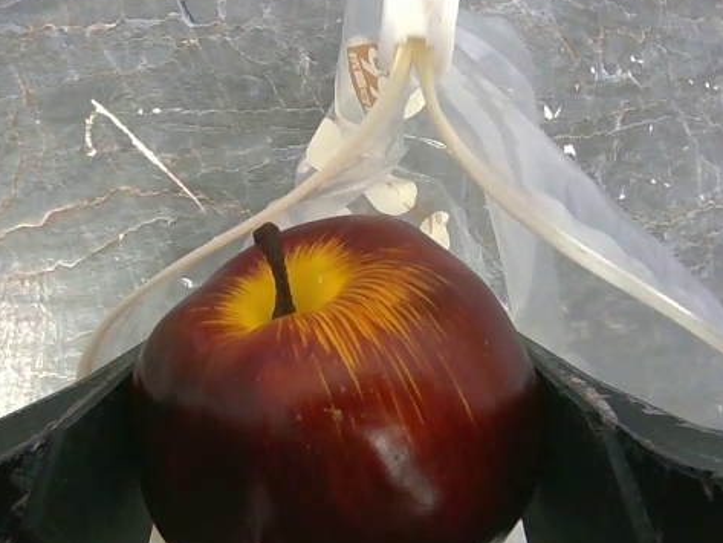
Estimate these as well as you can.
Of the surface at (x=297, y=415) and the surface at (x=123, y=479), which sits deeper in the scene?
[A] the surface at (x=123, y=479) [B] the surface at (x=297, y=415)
A
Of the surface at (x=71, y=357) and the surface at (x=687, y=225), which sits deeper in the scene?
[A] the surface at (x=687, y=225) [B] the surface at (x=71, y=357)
A
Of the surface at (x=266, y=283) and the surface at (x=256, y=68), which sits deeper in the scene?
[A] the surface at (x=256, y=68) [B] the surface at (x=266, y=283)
A
